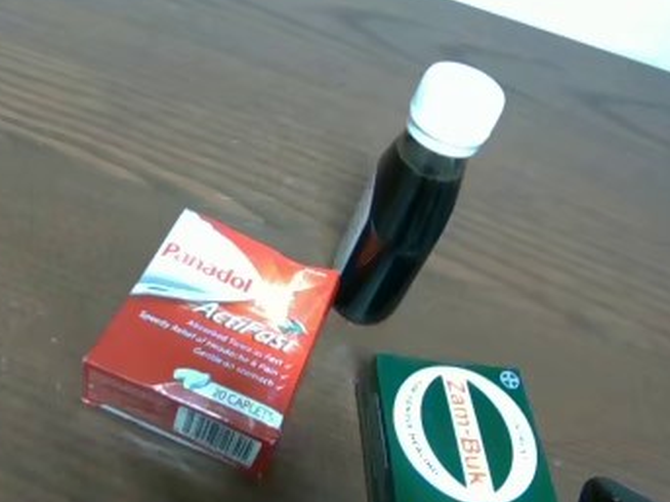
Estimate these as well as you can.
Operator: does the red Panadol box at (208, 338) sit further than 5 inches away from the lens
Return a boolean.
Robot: True
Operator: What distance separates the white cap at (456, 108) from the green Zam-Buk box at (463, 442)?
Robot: Approximately 4.7 inches
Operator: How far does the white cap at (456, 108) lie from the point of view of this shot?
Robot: Approximately 9.0 inches
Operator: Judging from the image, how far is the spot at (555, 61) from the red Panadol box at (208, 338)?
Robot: Approximately 17.0 inches
